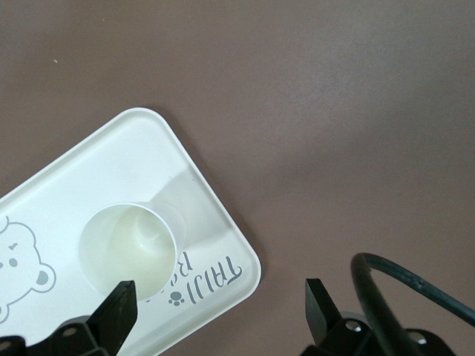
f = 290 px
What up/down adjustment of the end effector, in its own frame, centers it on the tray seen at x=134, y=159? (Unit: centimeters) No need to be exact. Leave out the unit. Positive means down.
-6
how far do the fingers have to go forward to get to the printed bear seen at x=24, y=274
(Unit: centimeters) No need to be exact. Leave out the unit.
14
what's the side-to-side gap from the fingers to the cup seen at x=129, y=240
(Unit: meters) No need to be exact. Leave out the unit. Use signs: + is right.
-0.10
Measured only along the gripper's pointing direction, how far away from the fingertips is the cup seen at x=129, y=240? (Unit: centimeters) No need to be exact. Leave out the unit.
12
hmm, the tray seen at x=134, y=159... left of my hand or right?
left
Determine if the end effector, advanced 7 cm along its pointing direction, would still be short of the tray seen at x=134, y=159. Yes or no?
yes
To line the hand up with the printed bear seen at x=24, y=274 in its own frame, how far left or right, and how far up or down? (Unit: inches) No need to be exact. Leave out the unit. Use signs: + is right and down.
-9, 2
